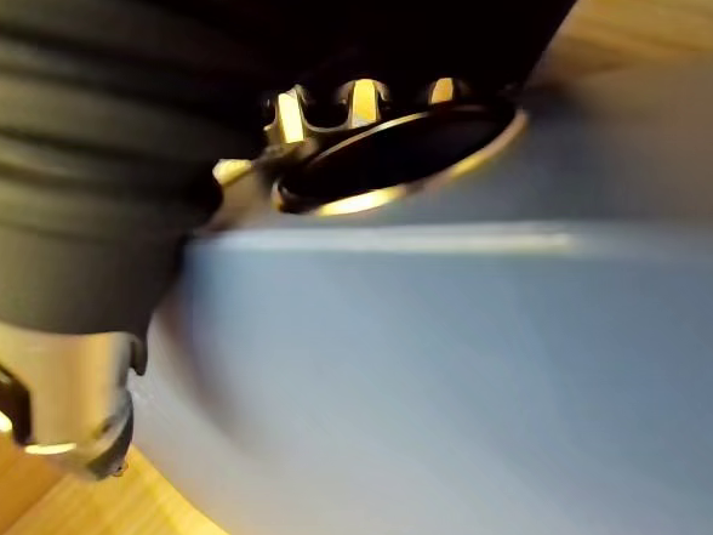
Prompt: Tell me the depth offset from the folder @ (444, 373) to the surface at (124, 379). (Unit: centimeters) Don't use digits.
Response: three centimetres

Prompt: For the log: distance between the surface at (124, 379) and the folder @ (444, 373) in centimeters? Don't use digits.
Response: eight centimetres

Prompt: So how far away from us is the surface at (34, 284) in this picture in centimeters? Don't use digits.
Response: six centimetres

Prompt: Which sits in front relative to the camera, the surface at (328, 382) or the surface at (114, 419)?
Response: the surface at (328, 382)

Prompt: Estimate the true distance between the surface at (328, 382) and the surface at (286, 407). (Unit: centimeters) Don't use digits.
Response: two centimetres

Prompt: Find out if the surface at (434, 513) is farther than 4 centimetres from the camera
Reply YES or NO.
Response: YES

